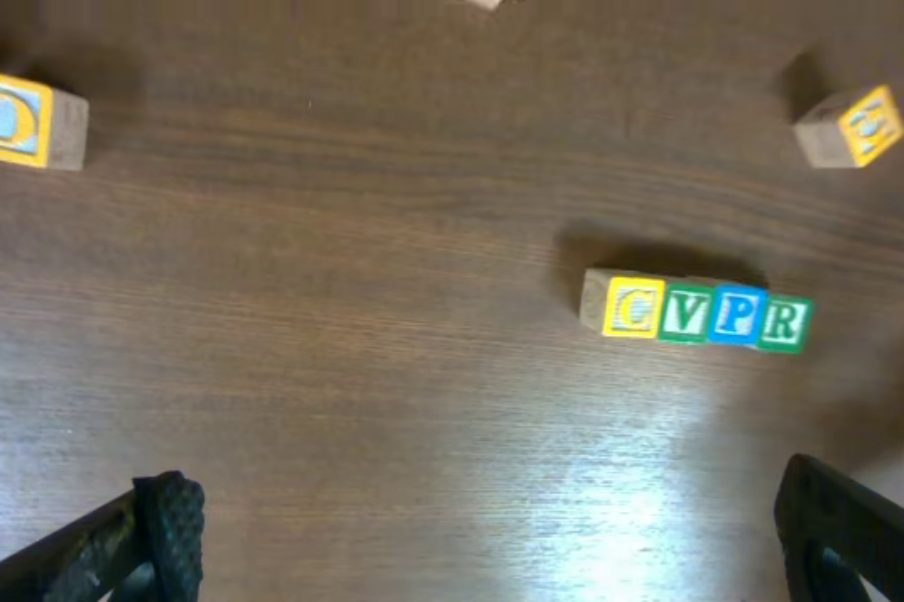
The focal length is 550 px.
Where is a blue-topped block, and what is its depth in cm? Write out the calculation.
Pixel: (739, 306)
Endpoints: (733, 343), (743, 286)
Span in the image = sqrt((743 - 733)^2 + (343 - 286)^2) = 58 px
True span: about 3.0 cm
Depth = focal length * true span / span in the image = 550 * 3.0 / 58 = 28.4 cm
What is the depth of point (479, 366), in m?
0.294
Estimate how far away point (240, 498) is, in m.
0.281
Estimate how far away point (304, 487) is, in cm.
28.7
